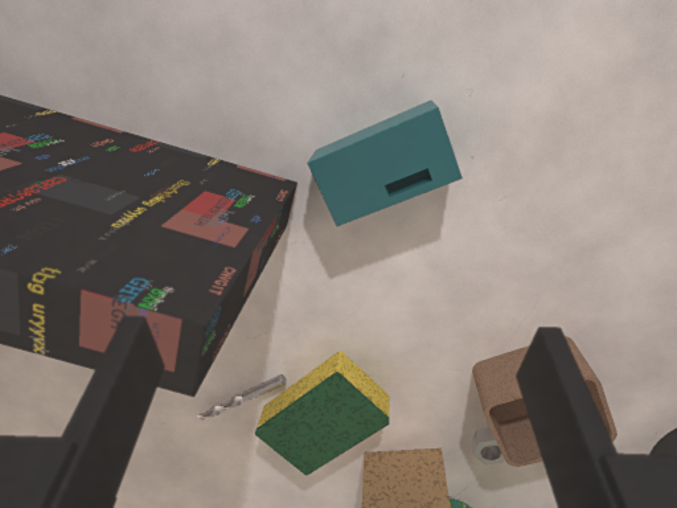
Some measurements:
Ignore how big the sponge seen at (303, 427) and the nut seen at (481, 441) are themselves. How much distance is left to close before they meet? ~8.0 centimetres
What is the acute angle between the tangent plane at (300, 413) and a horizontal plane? ~0 deg
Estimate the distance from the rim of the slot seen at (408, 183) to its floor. ~1.5 centimetres
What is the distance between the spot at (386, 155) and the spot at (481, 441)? ~25.2 centimetres
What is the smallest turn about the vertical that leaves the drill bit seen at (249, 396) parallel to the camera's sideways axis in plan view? ~32 deg
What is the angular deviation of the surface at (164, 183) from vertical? ~0 deg
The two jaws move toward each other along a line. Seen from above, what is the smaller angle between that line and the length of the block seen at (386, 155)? ~25 deg
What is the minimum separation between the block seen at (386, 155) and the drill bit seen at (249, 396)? ~15.1 centimetres
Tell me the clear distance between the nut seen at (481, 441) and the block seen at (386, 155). ~22.1 centimetres
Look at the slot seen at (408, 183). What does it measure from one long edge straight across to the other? ~0.8 centimetres
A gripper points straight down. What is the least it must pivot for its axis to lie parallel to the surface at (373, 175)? ~90 deg
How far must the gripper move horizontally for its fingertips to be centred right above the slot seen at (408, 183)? ~2.6 centimetres
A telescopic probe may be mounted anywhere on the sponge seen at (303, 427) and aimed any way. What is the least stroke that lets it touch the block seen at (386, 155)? ~11.8 centimetres
